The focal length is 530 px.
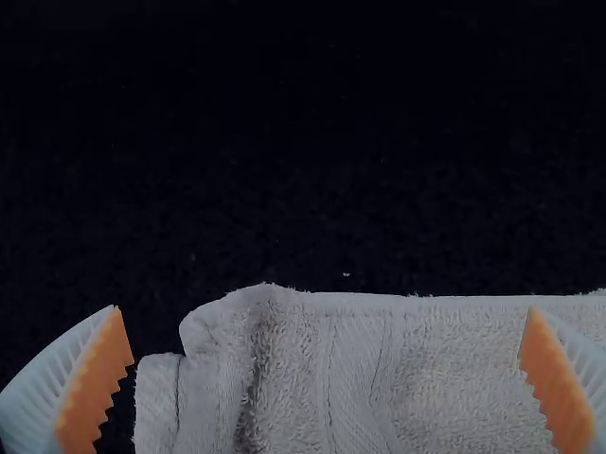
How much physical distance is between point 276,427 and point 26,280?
133 millimetres

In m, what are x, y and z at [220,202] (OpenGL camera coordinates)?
(-0.044, 0.013, -0.206)

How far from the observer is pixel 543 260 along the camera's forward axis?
0.621 ft

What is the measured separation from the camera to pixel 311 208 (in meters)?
0.203

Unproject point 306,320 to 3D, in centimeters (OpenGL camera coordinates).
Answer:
(-0.7, -2.6, -15.8)

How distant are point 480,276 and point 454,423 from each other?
2.42 inches

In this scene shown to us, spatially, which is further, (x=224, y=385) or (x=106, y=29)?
(x=106, y=29)

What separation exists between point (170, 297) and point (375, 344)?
80mm

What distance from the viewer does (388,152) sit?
8.51 inches

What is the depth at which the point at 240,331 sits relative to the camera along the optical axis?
0.450 feet

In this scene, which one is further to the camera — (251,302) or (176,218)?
(176,218)

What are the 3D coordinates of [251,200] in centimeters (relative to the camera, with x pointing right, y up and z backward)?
(-3.1, 1.4, -20.6)

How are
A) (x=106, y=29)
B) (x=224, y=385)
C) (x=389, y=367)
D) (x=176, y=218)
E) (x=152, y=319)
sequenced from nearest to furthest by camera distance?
(x=224, y=385) < (x=389, y=367) < (x=152, y=319) < (x=176, y=218) < (x=106, y=29)

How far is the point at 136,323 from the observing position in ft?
0.592

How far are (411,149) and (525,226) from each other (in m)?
0.059

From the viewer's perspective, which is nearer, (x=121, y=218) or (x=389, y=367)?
(x=389, y=367)

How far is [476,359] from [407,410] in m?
0.027

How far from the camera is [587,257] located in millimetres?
189

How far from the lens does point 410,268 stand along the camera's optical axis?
190 millimetres

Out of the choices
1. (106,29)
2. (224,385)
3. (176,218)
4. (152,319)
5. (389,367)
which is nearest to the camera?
(224,385)

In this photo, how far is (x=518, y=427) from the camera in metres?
0.144

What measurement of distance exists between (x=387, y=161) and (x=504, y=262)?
2.52 inches

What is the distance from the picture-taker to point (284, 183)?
8.24 inches
